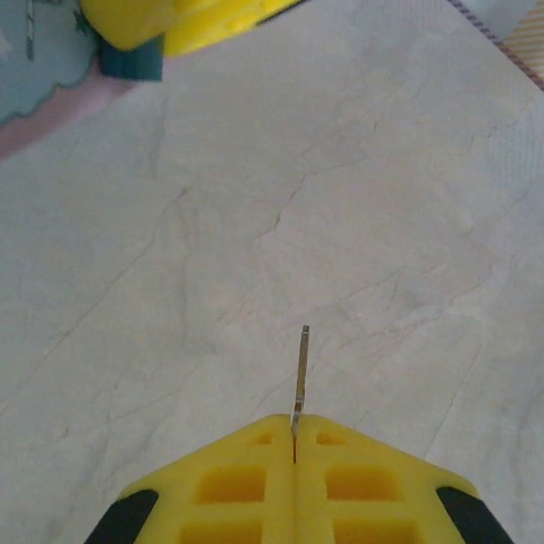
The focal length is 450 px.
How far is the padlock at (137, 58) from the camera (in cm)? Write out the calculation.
True size ≈ 1.8 cm
Opposite edges: (99, 58), (162, 58)
Size in pixels = 162 − 99 = 63 px
Distance = focal length × true size ÷ size in pixels = 450 × 1.8 ÷ 63 = 12.9 cm
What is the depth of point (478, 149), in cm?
39.6
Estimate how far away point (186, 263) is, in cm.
21.8
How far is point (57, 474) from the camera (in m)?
0.157
